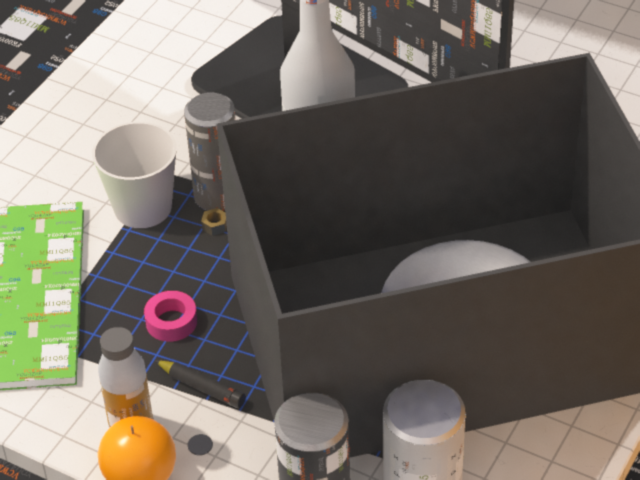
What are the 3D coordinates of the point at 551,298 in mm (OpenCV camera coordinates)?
(209, 53, 1555)

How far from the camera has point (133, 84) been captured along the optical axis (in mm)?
2040

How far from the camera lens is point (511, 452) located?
1.65 metres

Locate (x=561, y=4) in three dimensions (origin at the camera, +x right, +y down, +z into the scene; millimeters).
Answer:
(297, -290, 2120)

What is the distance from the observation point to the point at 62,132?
1.99 m

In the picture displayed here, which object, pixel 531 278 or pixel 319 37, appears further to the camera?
pixel 319 37

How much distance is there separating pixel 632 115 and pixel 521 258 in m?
0.30

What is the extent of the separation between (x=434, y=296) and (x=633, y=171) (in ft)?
0.87

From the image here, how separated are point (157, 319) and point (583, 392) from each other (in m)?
0.43

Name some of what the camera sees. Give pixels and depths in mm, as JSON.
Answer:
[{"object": "marker", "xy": [203, 383], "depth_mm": 1700}, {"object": "can", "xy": [423, 432], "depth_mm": 1531}]

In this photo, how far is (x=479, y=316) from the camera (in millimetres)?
1548

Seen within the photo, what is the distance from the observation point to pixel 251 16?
212.2 centimetres

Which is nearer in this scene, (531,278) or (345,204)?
(531,278)

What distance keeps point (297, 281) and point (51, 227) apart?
0.911 ft

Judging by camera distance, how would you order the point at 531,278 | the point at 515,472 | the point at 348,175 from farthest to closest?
the point at 348,175 > the point at 515,472 > the point at 531,278

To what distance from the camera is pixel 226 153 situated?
162.9 cm

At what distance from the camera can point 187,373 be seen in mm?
1708

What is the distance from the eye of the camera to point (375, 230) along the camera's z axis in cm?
181.3
